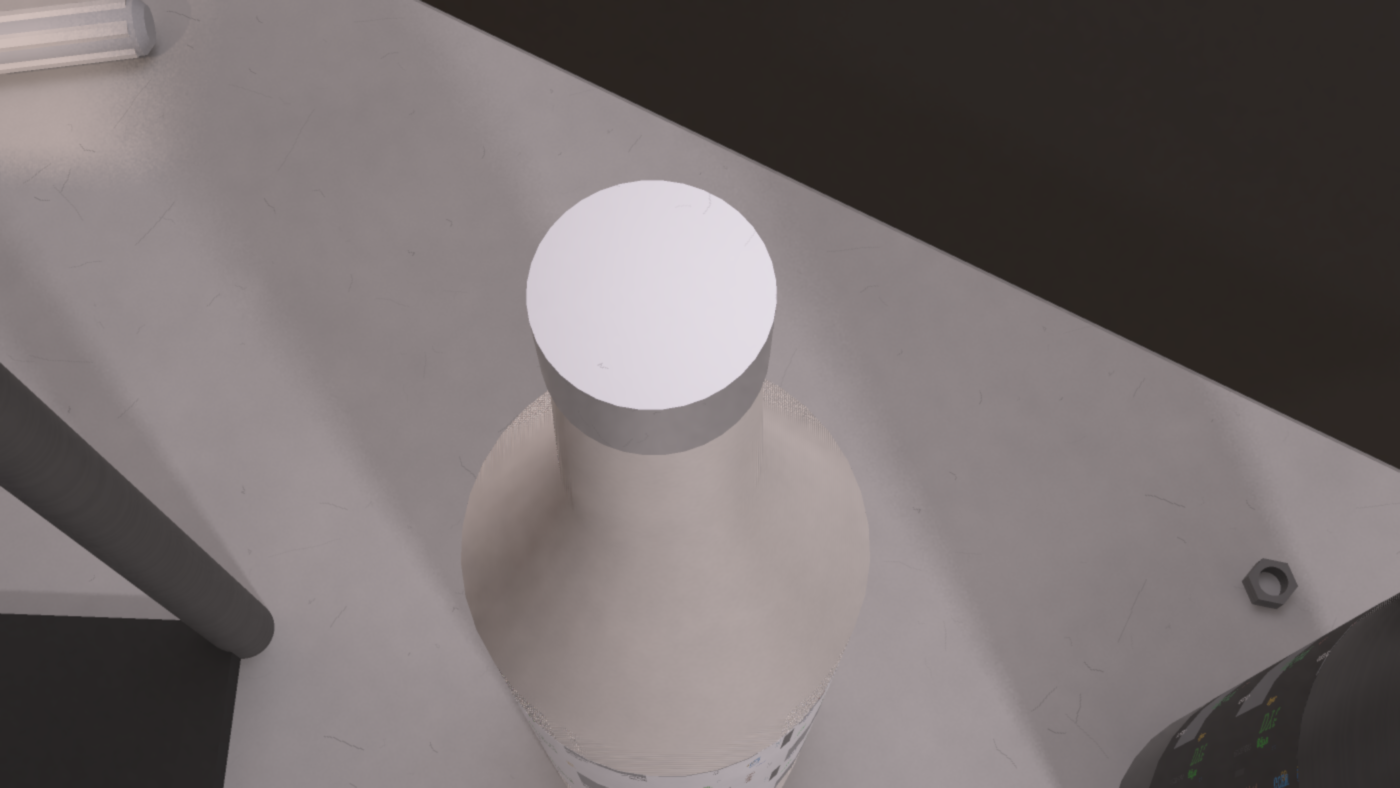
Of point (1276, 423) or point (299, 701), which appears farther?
point (1276, 423)

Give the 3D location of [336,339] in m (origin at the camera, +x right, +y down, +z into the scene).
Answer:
(-0.115, -0.017, 0.518)

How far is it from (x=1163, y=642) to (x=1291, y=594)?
4.0 cm

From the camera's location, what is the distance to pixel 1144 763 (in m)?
0.452

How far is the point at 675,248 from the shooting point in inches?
7.78

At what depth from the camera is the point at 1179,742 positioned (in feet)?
1.384

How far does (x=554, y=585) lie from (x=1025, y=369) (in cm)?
28.2

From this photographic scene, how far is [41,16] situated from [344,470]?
185 mm

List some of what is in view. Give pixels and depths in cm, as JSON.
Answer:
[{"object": "bottle", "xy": [663, 509], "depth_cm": 22.9}]

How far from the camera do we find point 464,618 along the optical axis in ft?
1.597

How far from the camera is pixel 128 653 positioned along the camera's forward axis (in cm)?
47.2

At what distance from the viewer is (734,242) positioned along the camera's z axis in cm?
19.8

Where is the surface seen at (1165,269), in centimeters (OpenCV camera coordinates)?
(27.5, -7.4, 96.5)

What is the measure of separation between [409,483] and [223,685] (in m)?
0.080

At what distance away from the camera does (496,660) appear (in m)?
0.294

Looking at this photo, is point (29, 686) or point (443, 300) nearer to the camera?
point (29, 686)

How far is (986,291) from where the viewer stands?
1.722 ft

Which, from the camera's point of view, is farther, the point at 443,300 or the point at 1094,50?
the point at 1094,50
